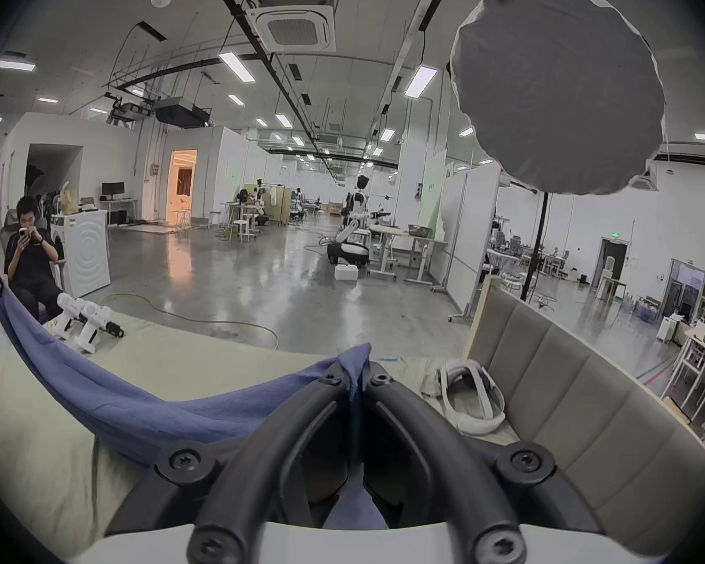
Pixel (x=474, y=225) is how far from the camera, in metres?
Approximately 2.50 metres

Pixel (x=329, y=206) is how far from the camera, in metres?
Approximately 6.48 metres

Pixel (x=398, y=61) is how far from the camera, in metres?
Approximately 3.23 metres

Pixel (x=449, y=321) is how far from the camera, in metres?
Approximately 2.45 metres

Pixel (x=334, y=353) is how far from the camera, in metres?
Approximately 1.71 metres

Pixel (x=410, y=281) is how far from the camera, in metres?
Approximately 3.69 metres

